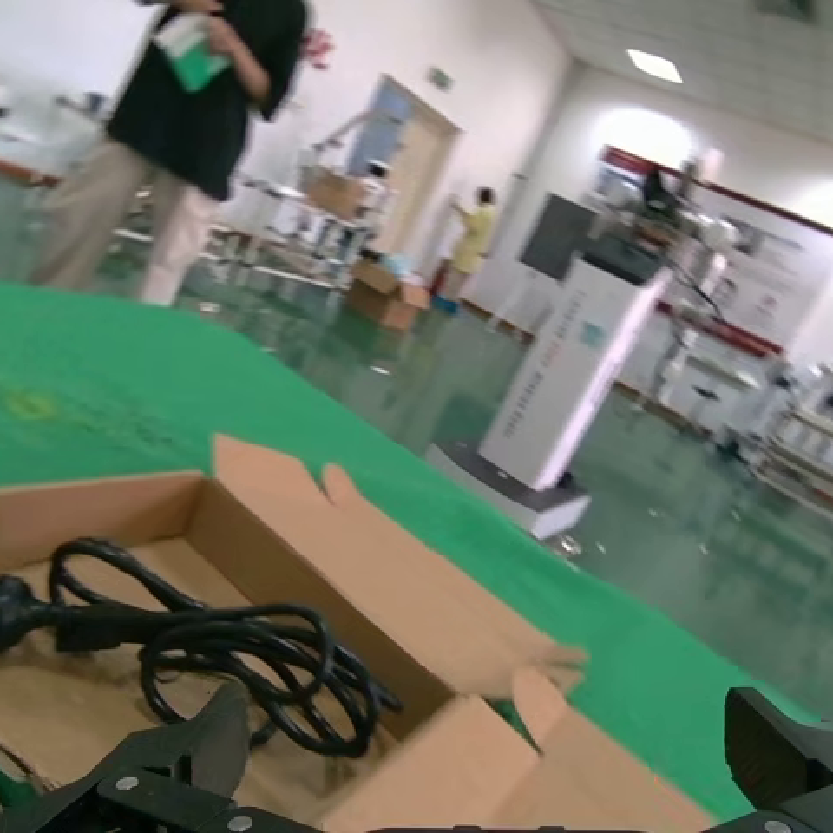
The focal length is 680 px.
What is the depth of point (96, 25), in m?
3.918
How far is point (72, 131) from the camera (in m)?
4.081
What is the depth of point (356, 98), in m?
5.611
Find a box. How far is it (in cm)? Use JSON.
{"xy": [384, 299], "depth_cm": 536.5}
